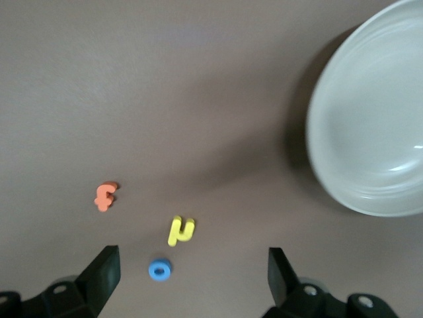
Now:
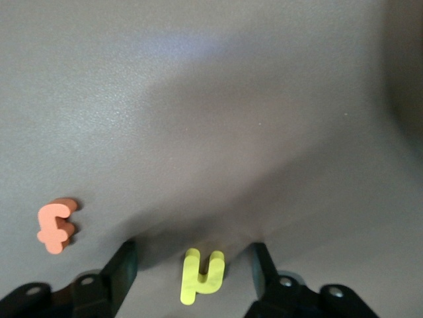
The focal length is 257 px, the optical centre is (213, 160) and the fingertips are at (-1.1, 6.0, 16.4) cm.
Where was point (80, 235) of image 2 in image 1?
[117, 202]
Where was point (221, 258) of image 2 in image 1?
[193, 222]
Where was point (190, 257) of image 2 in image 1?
[176, 220]
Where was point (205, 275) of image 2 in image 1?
[183, 231]
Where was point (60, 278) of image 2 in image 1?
[102, 225]
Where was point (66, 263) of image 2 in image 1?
[107, 216]
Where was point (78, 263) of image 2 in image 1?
[113, 217]
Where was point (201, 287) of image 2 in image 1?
[180, 237]
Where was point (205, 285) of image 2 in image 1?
[182, 236]
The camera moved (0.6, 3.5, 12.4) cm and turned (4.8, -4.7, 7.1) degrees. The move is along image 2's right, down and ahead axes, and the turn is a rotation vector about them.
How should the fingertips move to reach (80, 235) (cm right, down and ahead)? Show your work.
Same point in image 1: (117, 202)
Lens distortion: small
Corrected for the turn = (117, 202) rotated by (-4.8, 4.7, -7.1) degrees = (146, 233)
Parallax in x = 146 - 80 = 66 px
Pixels from centre = 146 - 213 = -67 px
Depth = (focal length * move right - pixels from centre * move ahead) / parallax = (257 * 0.6 - (-67) * 12.4) / 66 = (154.2 - (-830.8)) / 66 = 985 / 66 = 14.9 cm
Right of the camera = (x - centre x) * depth / focal length = (80 - 213) * 14.9 / 257 = -7.7 cm
Down from the camera = (y - centre y) * depth / focal length = (235 - 160) * 14.9 / 257 = 4.3 cm
Offset = (right, down, depth) - fingertips = (-7.7, 4.3, 14.9) - (-1.1, 6.0, 16.4) = (-6.6, -1.7, -1.5) cm
Between the fingers? no
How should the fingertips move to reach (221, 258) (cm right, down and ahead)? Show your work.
Same point in image 1: (193, 222)
Lens distortion: small
Corrected for the turn = (193, 222) rotated by (-4.8, 4.7, -7.1) degrees = (223, 246)
Parallax in y = 246 - 258 = -12 px
Pixels from centre = 246 - 160 = 86 px
Depth = (focal length * move down - pixels from centre * move ahead) / parallax = (257 * 3.5 - 86 * 12.4) / (-12) = (899.5 - 1066.4) / (-12) = -166.9 / (-12) = 13.9 cm
Right of the camera = (x - centre x) * depth / focal length = (221 - 213) * 13.9 / 257 = 0.4 cm
Down from the camera = (y - centre y) * depth / focal length = (258 - 160) * 13.9 / 257 = 5.3 cm
Offset = (right, down, depth) - fingertips = (0.4, 5.3, 13.9) - (-1.1, 6.0, 16.4) = (1.5, -0.7, -2.5) cm
Between the fingers? yes
